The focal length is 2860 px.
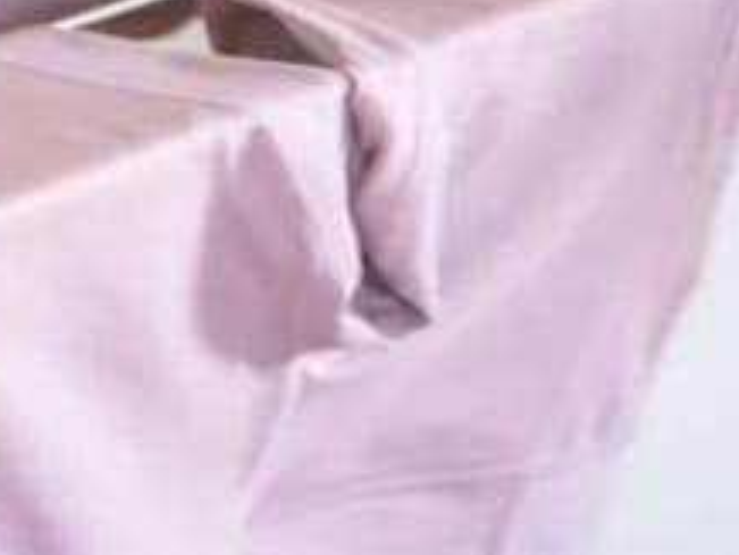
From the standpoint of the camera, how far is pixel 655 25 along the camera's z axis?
1033 millimetres

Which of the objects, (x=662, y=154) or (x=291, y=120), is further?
(x=662, y=154)

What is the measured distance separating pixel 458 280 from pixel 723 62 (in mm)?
137

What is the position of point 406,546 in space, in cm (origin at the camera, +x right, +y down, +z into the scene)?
(1, 11, 113)

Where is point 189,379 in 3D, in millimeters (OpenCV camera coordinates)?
(-59, 34, 940)

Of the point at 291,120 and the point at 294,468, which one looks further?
the point at 294,468

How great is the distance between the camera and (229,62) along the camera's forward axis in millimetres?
914

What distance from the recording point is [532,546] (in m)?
1.18

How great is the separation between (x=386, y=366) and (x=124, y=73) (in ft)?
0.61

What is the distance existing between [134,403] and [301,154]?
10 cm

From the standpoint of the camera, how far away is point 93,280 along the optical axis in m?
0.87

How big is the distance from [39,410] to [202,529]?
0.13m

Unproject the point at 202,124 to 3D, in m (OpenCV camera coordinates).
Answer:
(-0.05, -0.05, 0.87)

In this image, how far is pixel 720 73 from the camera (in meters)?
1.09

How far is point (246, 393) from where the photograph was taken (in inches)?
38.2

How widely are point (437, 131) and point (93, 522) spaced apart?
17 centimetres

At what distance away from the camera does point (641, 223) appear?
3.66ft

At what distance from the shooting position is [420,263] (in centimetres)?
96

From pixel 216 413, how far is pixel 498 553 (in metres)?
0.24

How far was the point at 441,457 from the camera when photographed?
1.12 m
